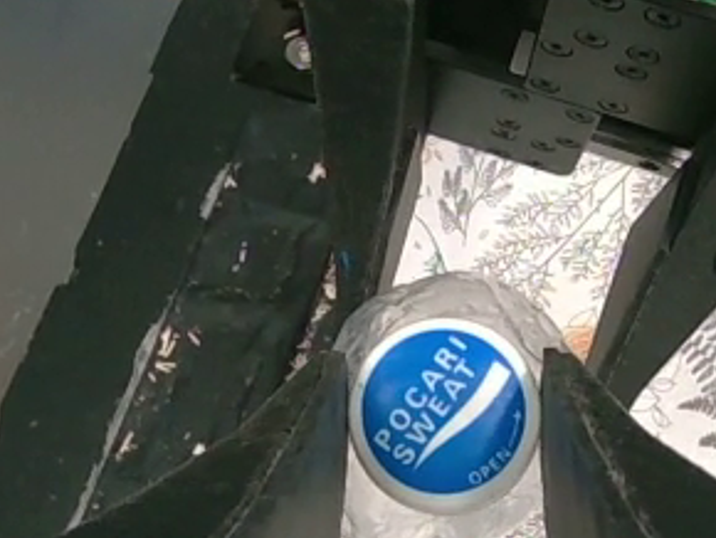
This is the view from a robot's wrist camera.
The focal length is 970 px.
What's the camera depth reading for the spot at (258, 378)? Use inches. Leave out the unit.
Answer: 18.5
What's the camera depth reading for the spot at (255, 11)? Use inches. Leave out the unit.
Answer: 21.1
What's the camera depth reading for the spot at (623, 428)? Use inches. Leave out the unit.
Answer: 4.3
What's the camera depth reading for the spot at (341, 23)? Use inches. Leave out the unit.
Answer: 6.7
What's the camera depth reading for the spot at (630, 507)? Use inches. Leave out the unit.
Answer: 3.4
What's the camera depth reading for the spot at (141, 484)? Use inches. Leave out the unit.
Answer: 17.8
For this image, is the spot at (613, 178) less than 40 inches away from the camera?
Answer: yes
